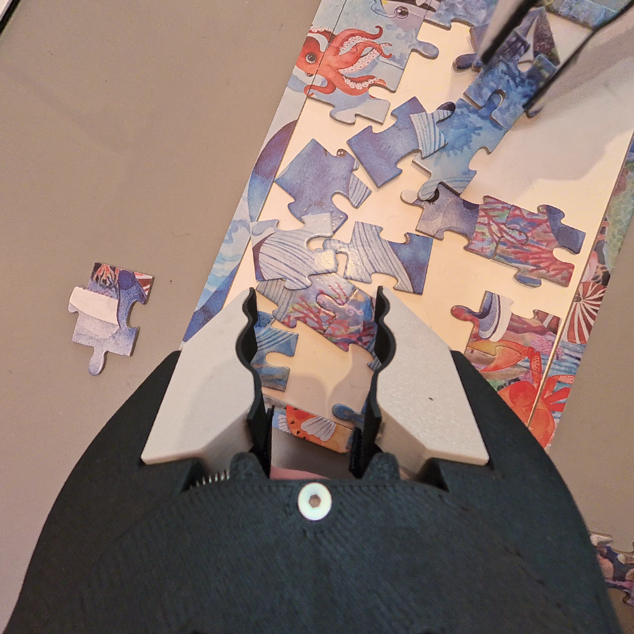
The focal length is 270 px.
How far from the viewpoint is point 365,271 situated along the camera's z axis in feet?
0.514

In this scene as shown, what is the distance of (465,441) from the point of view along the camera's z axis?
64 millimetres

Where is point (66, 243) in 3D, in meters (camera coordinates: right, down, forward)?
(-0.143, -0.042, 0.152)

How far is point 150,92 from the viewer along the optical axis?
0.512 feet

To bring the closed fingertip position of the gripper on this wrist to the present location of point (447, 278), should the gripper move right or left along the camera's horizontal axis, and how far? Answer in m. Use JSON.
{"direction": "right", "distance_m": 0.078}

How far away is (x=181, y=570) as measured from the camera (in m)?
0.041

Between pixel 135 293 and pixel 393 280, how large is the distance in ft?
0.486

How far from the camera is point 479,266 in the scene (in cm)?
15.9

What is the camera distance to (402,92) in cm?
16.0

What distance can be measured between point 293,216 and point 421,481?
14.1 cm

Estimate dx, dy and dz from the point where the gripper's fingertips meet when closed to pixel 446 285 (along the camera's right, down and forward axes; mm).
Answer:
(77, -3, 6)

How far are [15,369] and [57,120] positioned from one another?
0.474 feet

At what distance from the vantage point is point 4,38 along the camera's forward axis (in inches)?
6.10

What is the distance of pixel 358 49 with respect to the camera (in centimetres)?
16.0

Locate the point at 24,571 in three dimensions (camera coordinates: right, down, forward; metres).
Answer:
(-0.160, 0.139, 0.145)

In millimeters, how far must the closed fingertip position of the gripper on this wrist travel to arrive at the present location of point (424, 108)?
128

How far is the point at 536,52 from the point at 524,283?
0.464ft

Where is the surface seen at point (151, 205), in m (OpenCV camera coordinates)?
(-0.096, -0.064, 0.154)

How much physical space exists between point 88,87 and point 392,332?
0.725ft

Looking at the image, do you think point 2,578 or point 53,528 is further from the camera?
point 2,578

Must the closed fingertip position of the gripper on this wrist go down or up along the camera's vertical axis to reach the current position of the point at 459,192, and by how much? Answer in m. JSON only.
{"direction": "up", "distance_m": 0.059}

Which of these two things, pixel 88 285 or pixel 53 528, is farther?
pixel 88 285

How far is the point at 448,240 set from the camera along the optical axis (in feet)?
0.521

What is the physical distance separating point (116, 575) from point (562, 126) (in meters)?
0.268
